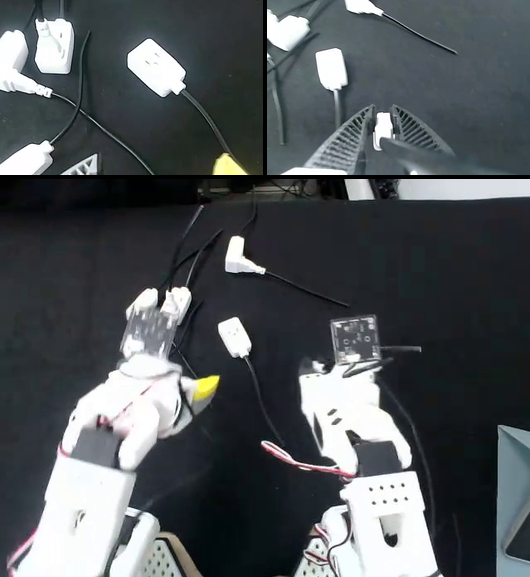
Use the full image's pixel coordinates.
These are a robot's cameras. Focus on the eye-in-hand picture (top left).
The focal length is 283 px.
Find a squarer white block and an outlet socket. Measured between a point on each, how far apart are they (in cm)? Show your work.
Squarer white block: at (55, 45), depth ~ 25.5 cm
Outlet socket: at (156, 66), depth ~ 24.8 cm
Difference in the image plane ~ 9.2 cm
Depth difference = 25.5 - 24.8 = 0.7 cm
Distance = sqrt(difference in the image plane**2 + depth difference**2) = sqrt(9.2**2 + 0.7**2) = 9.2 cm
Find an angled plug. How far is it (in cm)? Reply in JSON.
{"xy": [7, 60], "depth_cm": 24.8}
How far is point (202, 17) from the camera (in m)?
0.289
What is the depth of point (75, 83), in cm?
26.6
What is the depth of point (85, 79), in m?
0.267
